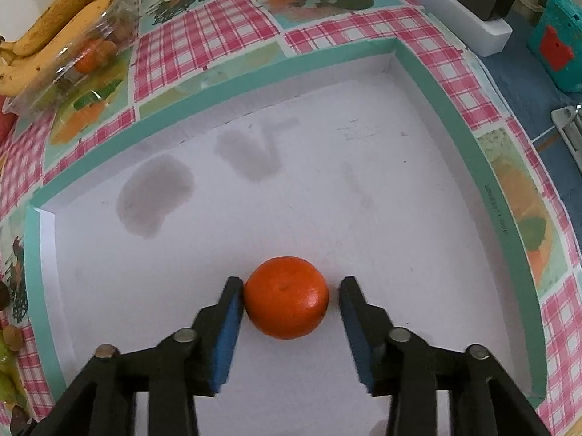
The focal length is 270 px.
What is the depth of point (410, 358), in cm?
6.5
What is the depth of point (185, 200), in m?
0.151
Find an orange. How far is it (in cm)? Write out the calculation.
Position in the image: (284, 293)
Endpoints: (256, 327), (316, 268)
Size in pixels = √((316 − 256)² + (327 − 268)²) = 84 px
Physical size ≈ 3.5 cm
Depth = focal length × physical size / size in pixels = 270 × 3.5 / 84 = 11.2 cm
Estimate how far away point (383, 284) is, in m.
0.127
